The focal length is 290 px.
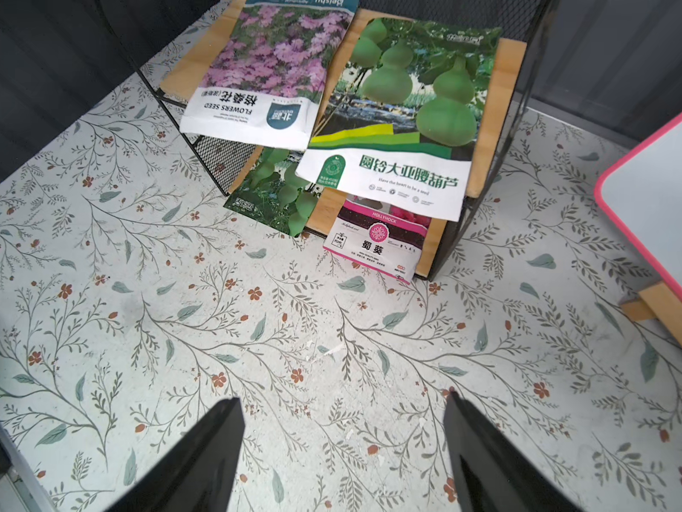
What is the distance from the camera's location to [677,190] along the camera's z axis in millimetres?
253

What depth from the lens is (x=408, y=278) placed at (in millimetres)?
330

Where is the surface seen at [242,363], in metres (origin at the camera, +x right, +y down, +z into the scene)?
(-0.112, 0.113, 0.329)

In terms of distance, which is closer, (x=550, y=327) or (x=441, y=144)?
(x=441, y=144)

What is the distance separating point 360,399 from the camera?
0.305m

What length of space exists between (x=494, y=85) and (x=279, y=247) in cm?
28.1

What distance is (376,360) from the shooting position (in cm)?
31.8

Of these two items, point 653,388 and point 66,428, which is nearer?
point 653,388

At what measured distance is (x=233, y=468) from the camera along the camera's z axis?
8.7 centimetres

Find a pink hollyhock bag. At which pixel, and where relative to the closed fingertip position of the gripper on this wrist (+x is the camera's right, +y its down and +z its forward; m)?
(377, 241), offset (0.042, -0.066, 0.256)

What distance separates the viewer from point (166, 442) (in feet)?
1.010

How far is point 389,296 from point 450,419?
0.240 meters

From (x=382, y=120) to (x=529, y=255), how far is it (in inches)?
9.89

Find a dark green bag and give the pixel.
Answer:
(276, 195)

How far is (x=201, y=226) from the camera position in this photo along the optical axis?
1.312ft

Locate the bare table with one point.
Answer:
[215, 310]

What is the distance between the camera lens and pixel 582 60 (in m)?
0.382

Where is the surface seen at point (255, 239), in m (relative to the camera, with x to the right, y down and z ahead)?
(-0.115, -0.021, 0.387)

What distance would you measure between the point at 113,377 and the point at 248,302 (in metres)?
0.169

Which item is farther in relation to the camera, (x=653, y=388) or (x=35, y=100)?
(x=35, y=100)
